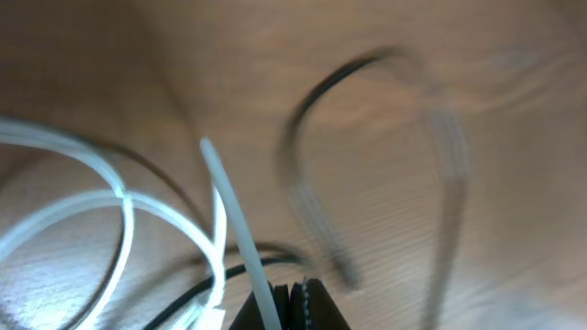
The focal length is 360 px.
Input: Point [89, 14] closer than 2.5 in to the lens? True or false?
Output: false
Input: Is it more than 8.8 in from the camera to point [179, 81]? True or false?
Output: false
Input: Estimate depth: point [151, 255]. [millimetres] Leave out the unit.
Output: 156
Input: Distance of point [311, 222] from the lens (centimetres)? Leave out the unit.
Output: 20.4
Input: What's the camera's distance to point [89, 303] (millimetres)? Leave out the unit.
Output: 143
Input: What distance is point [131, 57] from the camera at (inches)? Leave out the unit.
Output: 5.7
